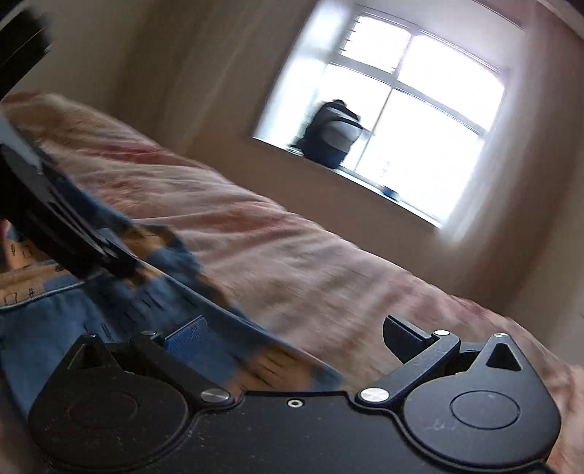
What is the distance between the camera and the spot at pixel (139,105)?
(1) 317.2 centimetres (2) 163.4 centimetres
(2)
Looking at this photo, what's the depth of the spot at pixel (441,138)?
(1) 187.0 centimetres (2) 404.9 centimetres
(1)
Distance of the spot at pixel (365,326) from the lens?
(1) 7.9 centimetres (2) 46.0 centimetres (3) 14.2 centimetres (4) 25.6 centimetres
(4)
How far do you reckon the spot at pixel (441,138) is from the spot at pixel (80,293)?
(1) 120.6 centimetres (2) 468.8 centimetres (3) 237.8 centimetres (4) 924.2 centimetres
(3)
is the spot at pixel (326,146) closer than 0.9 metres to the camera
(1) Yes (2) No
(2)
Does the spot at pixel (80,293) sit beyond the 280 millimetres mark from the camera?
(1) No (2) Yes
(1)
